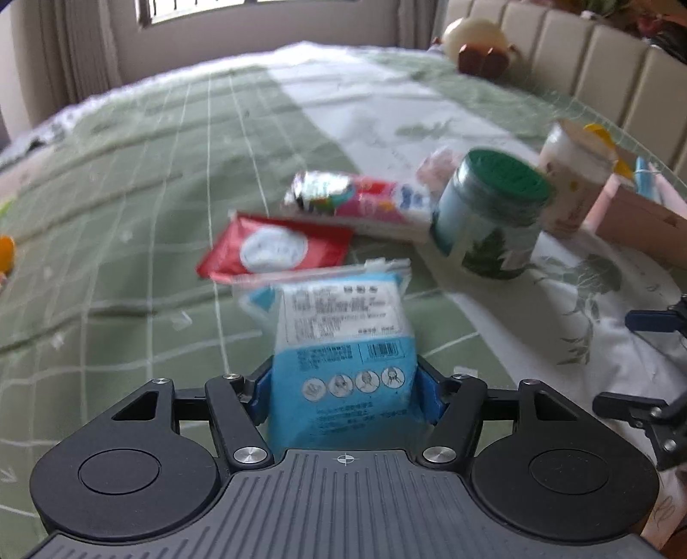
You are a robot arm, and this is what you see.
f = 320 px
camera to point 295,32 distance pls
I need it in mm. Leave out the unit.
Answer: 1529
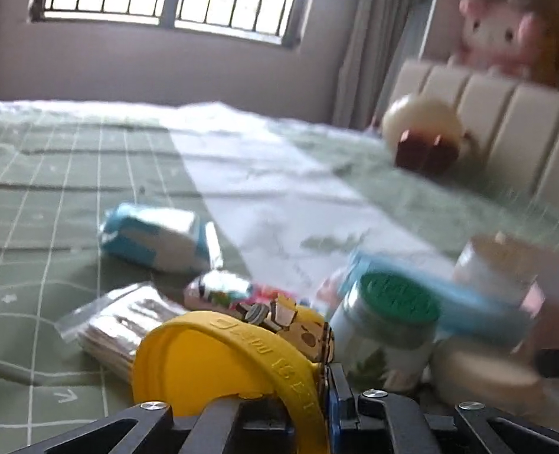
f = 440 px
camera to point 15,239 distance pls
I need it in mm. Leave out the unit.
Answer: 398
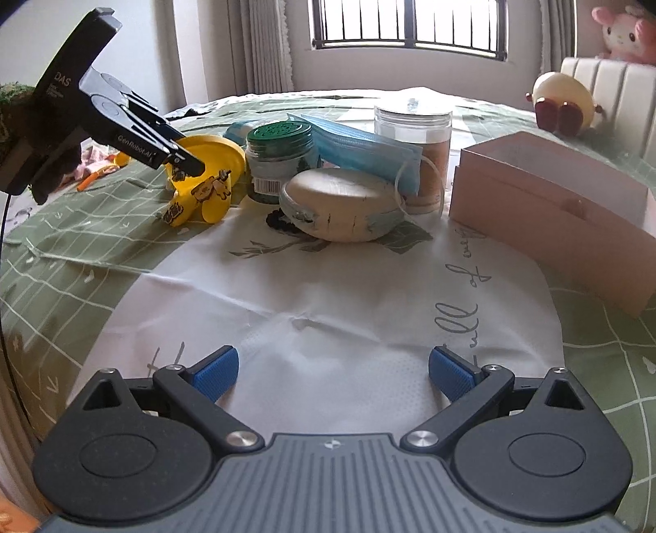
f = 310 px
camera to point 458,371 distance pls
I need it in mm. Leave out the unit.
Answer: 102
